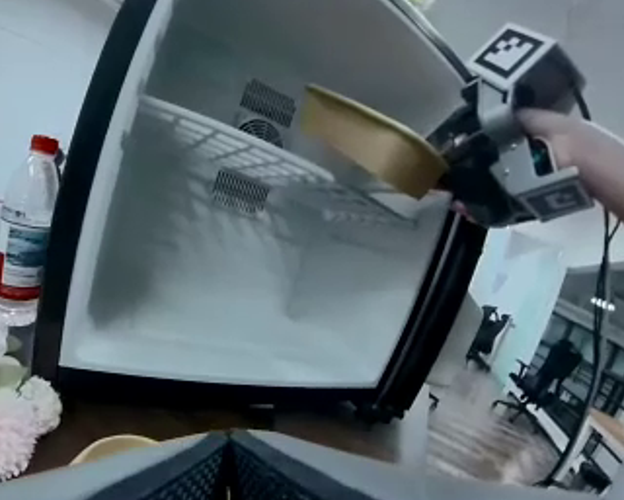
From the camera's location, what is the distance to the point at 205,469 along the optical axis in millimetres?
75

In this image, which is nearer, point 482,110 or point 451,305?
point 482,110

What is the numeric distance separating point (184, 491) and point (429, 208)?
0.41 meters

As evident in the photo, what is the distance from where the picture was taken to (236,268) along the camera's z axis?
0.46 m

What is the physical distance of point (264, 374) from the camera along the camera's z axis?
11.25 inches

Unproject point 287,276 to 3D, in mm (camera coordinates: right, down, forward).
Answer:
(-42, 46, 520)

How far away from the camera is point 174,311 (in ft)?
1.15

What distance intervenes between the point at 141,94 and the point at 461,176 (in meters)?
0.30

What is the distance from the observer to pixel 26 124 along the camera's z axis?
1.89 m

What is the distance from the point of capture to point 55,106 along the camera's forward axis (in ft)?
6.91

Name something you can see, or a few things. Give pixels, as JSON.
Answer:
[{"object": "water bottle", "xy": [20, 243]}]

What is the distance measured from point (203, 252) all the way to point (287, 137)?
22.8 centimetres

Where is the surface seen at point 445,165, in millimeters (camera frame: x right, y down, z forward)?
(133, -84, 293)

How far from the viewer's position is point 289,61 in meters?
0.41

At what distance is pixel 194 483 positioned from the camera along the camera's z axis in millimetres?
68

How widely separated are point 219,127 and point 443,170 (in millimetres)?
217

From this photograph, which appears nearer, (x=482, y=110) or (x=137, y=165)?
(x=482, y=110)

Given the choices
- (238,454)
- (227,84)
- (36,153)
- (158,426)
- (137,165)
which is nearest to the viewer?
(238,454)
